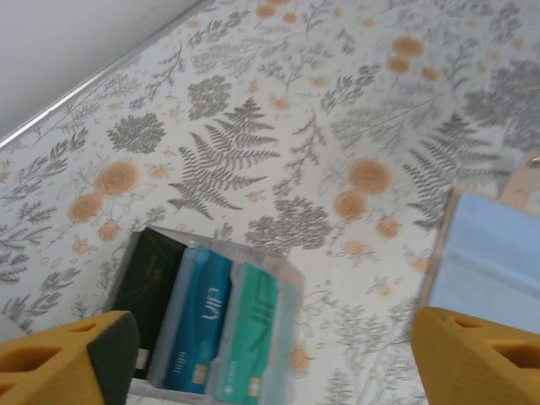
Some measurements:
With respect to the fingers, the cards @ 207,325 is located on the left.
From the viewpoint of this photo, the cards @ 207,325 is 22 cm away.
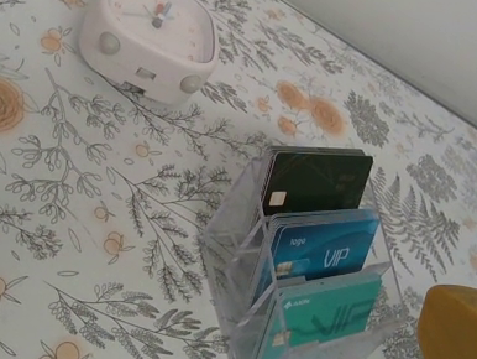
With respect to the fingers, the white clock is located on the left.
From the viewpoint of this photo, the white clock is 32 cm away.
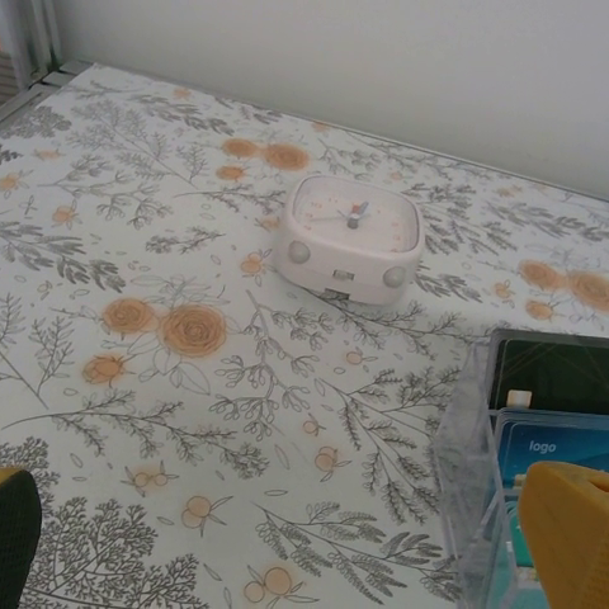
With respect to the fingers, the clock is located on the right.
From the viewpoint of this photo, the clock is 31 cm away.
